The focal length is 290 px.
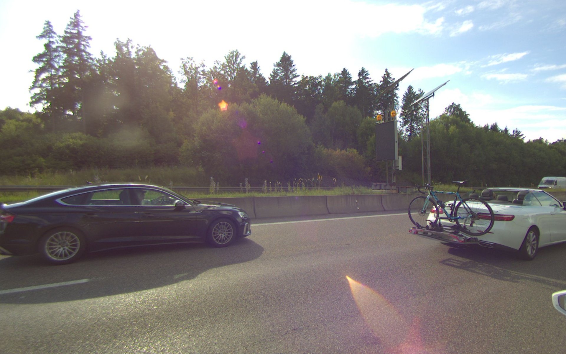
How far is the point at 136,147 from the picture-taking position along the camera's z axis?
120ft

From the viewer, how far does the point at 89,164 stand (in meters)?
30.3

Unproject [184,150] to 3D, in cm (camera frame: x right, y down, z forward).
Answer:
(-1162, -322, 3355)

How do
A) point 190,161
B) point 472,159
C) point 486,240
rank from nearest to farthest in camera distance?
point 486,240, point 190,161, point 472,159

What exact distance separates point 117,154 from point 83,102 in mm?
50404

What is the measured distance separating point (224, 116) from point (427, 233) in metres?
29.4

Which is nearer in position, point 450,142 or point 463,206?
point 463,206

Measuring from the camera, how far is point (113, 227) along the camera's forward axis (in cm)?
521

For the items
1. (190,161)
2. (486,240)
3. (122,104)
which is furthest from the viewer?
(122,104)

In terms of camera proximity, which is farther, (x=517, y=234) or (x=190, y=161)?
(x=190, y=161)

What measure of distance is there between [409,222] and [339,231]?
2.71 metres

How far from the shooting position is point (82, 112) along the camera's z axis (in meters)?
69.5

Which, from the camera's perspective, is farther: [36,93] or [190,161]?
[36,93]

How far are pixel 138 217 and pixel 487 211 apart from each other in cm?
641

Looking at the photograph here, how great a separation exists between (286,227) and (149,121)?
52.5 metres

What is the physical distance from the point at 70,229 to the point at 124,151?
36502 mm

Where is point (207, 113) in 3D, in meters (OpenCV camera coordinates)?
(-9.16, -7.48, 34.22)

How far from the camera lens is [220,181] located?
110 feet

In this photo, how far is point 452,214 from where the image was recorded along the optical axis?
17.4ft

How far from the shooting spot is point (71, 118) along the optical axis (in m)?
69.3

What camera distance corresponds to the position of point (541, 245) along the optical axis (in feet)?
22.1

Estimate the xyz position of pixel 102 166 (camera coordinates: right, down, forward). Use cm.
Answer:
(-2225, -146, 3525)

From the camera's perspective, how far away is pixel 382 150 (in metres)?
16.3
